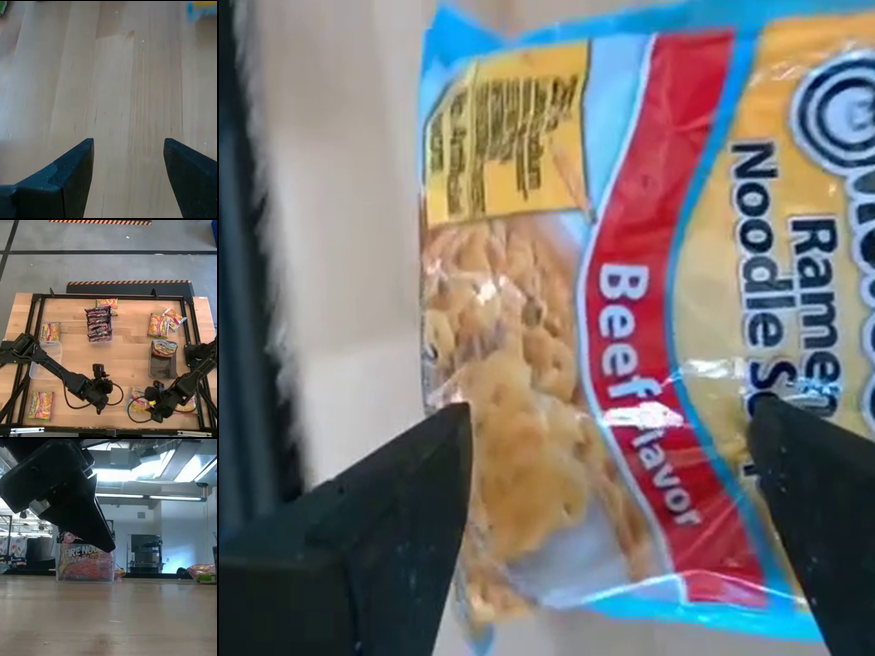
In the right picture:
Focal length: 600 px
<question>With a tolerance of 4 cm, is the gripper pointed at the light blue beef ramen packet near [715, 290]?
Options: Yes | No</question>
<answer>Yes</answer>
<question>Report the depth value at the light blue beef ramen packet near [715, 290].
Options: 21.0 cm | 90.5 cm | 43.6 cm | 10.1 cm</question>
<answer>10.1 cm</answer>
